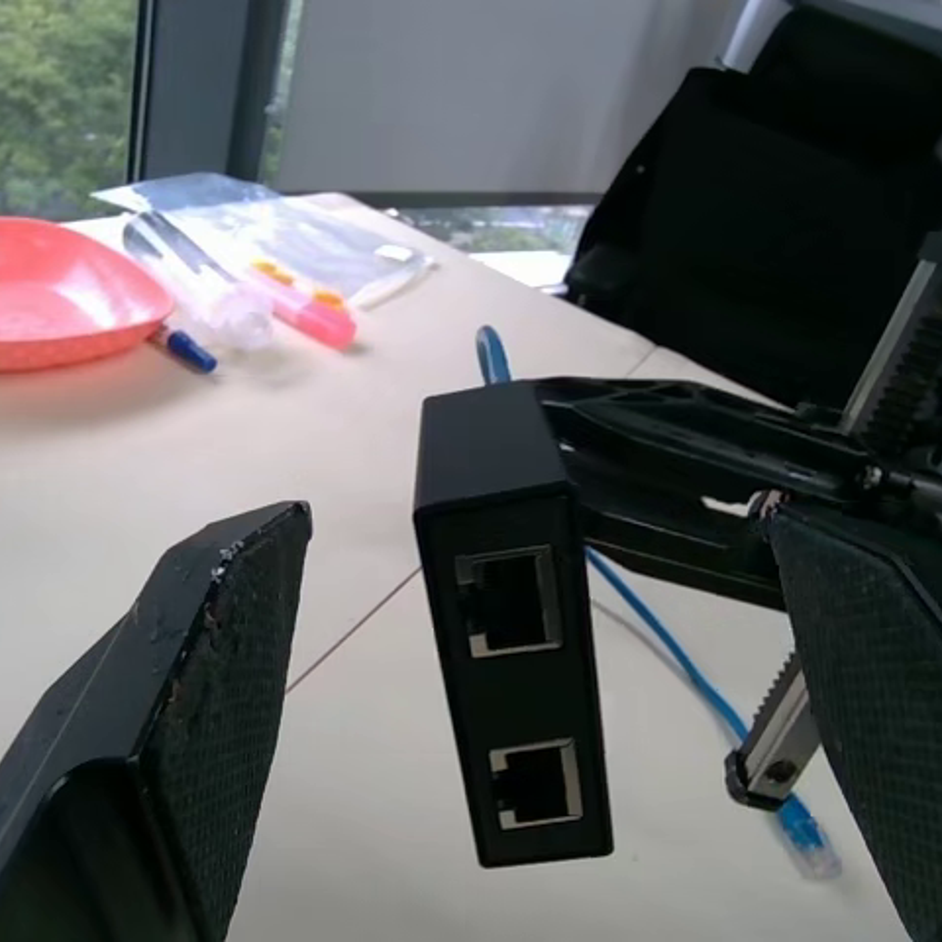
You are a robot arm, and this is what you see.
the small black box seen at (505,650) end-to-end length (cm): 6.6
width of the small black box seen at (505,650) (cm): 1.9
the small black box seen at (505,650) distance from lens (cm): 9.8
